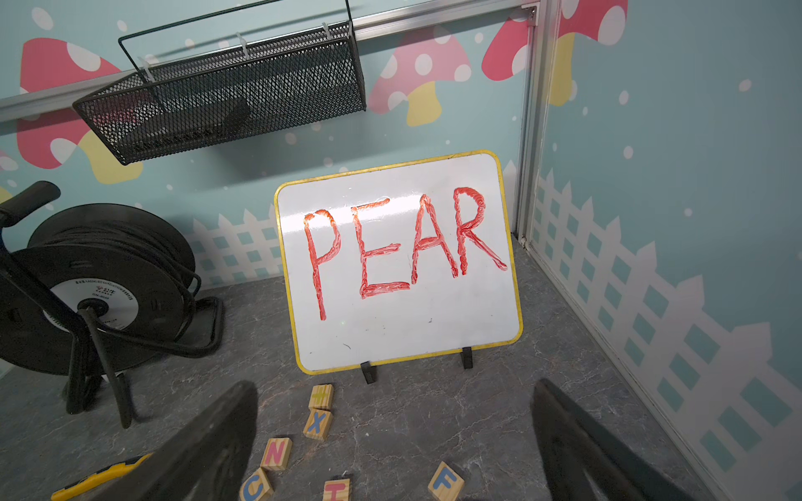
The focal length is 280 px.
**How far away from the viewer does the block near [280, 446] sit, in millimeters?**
Roughly 373 millimeters.

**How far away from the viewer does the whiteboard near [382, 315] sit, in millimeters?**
Roughly 436 millimeters.

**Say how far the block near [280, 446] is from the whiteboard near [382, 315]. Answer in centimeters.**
Roughly 20.9 centimeters.

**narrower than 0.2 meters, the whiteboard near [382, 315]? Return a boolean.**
False

